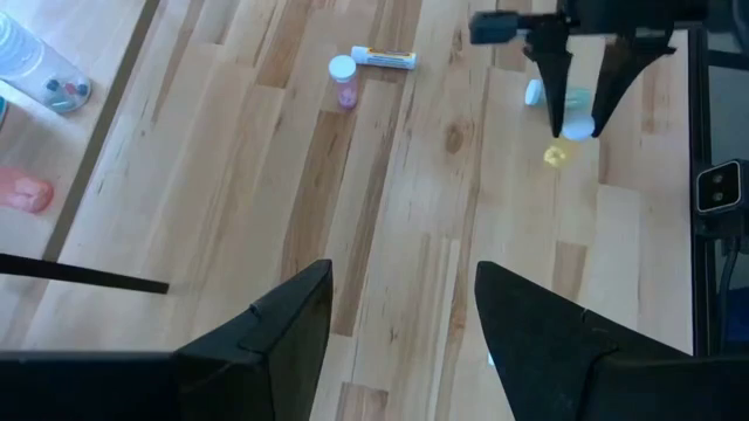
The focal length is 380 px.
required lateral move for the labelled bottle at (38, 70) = left
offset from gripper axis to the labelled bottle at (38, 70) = left: 21.9 cm / up: 5.9 cm
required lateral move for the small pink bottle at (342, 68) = left
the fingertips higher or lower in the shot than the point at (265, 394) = higher
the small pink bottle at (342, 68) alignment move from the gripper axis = left: 4.5 cm / up: 6.3 cm
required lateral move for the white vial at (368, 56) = left
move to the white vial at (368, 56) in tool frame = left: 2.2 cm / up: 7.6 cm / forward: 36.5 cm
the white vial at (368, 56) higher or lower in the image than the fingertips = higher
